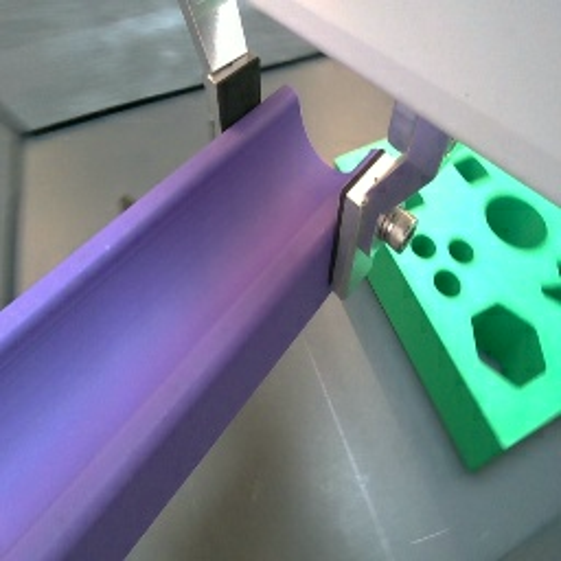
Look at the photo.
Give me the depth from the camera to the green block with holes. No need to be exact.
In camera coordinates, the green block with holes has a depth of 0.27m.
